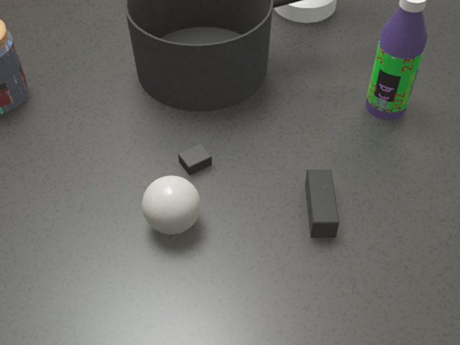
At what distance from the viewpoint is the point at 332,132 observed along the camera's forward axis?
81.1cm

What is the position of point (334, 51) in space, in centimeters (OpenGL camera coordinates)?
(16.0, 18.5, -92.5)

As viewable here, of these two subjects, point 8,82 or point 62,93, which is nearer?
point 8,82

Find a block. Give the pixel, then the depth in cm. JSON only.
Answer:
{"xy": [195, 159], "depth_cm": 75.7}

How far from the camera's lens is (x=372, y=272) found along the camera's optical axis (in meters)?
0.669

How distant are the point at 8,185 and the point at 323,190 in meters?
0.389

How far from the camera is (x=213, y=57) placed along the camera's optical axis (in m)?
0.767

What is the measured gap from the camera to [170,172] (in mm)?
766

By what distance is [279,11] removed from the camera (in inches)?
38.43

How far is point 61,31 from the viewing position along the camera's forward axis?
96.1cm

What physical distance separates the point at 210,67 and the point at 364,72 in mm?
251

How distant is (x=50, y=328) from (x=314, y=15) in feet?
2.026

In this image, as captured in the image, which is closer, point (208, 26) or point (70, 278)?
point (70, 278)

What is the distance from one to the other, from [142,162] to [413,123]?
1.210ft

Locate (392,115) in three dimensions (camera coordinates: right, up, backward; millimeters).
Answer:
(220, 77, -819)

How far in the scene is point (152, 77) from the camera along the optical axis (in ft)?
2.695

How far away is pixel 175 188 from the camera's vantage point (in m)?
0.663

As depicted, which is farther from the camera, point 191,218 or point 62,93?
point 62,93
